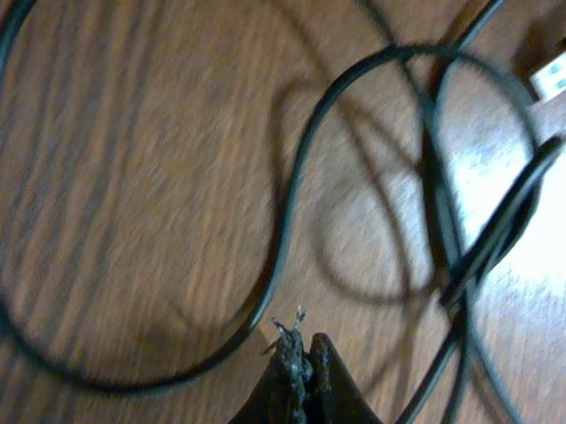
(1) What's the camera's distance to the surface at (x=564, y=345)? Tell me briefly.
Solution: The surface at (x=564, y=345) sits 123 mm from the camera.
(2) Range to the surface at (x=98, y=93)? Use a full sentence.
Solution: The distance between the camera and the surface at (x=98, y=93) comes out to 108 mm.
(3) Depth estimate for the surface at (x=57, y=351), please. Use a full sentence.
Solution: The z-distance from the camera to the surface at (x=57, y=351) is 104 mm.
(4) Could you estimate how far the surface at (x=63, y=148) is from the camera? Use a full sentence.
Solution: By my estimate, the surface at (x=63, y=148) is 106 mm from the camera.
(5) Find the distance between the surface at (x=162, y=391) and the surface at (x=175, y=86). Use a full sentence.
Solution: The Euclidean distance from the surface at (x=162, y=391) to the surface at (x=175, y=86) measures 85 mm.
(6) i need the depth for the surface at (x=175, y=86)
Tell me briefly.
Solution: The surface at (x=175, y=86) sits 110 mm from the camera.
